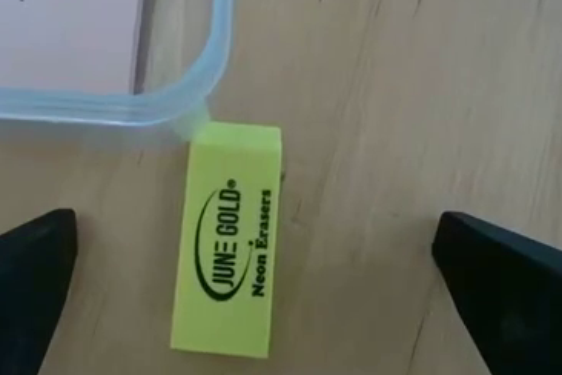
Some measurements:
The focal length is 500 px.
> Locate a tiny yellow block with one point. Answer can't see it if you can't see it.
column 229, row 243
